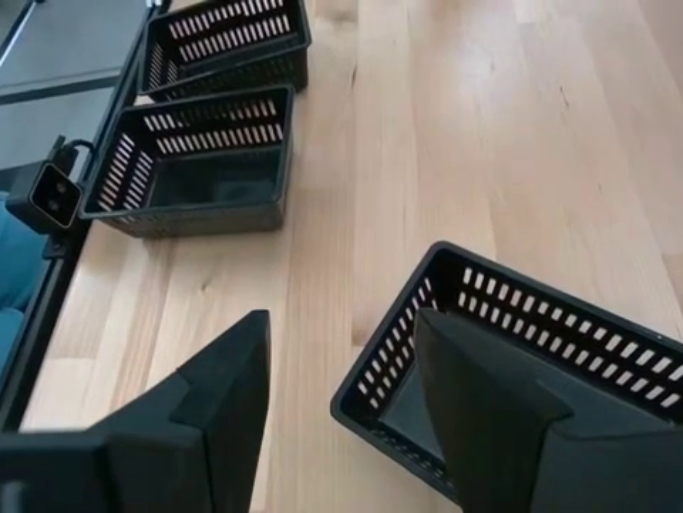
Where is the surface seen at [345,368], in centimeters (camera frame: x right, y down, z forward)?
(0.2, 7.1, 29.4)

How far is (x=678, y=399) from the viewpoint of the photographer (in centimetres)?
23.6

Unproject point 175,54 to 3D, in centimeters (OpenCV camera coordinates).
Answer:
(-17.8, -21.6, 48.1)

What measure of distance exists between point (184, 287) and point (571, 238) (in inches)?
10.81

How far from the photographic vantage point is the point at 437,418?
96 millimetres

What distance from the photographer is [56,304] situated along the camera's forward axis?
36.0 cm

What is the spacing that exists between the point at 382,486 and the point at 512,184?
0.223 metres

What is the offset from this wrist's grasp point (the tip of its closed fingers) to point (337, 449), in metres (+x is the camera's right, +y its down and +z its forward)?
(-0.005, 0.094, 0.160)

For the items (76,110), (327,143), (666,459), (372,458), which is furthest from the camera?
(76,110)

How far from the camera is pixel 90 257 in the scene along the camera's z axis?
37.5 cm

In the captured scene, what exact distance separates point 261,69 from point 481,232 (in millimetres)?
240

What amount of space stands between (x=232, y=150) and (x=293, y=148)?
0.186 ft

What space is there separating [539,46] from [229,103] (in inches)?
10.59

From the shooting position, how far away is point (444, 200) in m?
0.346

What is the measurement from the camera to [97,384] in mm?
315

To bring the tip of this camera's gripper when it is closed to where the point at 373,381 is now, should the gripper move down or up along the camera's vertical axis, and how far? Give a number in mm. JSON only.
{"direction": "down", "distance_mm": 48}

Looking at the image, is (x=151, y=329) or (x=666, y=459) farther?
(x=151, y=329)

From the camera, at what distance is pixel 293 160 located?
39.1cm

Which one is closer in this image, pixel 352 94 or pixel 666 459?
pixel 666 459

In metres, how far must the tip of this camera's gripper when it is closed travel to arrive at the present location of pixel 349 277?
0.217

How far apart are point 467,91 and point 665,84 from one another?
14.2 cm

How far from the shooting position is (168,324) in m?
0.331

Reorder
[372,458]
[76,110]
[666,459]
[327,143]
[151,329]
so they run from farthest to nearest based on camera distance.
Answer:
[76,110]
[327,143]
[151,329]
[372,458]
[666,459]

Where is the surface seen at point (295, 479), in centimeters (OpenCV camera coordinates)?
(-2.7, 12.9, 26.5)

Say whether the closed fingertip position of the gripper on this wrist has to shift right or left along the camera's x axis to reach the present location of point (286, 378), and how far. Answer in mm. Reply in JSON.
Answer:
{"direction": "left", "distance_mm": 38}

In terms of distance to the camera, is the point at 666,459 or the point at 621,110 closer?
the point at 666,459

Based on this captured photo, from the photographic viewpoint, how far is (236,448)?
0.234 ft
